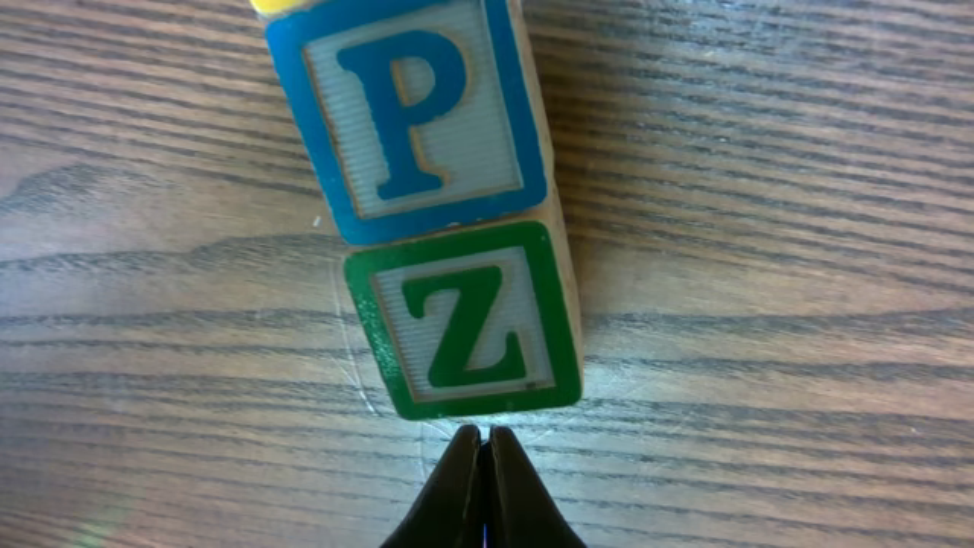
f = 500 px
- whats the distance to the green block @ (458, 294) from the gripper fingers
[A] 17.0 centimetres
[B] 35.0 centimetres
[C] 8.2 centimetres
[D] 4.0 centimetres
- D
